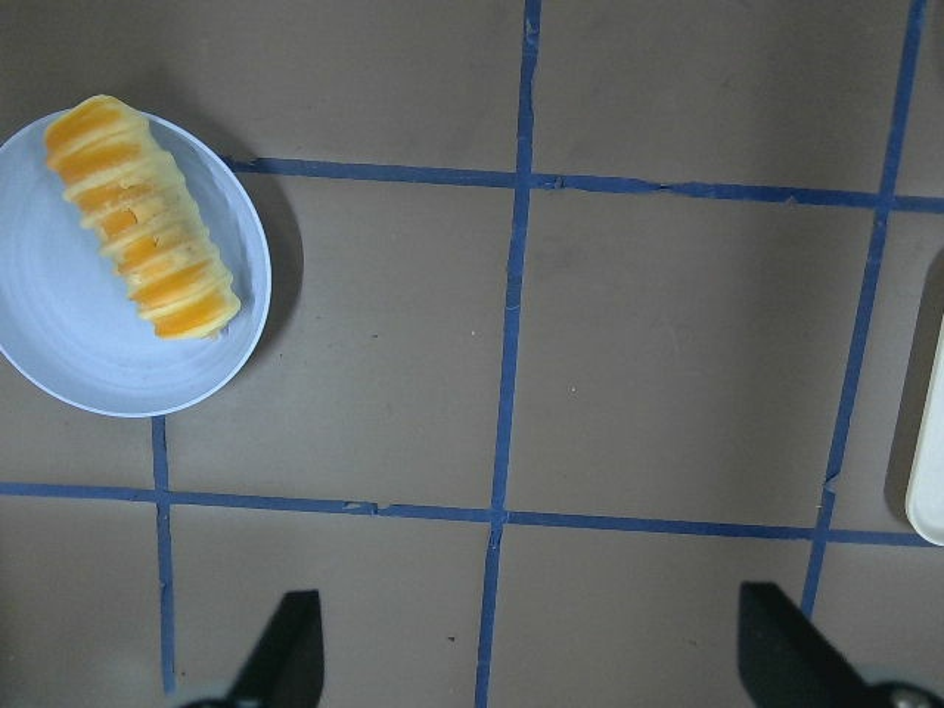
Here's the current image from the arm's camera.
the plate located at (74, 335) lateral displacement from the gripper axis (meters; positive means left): +0.29
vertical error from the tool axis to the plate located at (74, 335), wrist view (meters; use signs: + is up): +0.04
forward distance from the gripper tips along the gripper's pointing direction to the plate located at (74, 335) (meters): 0.32
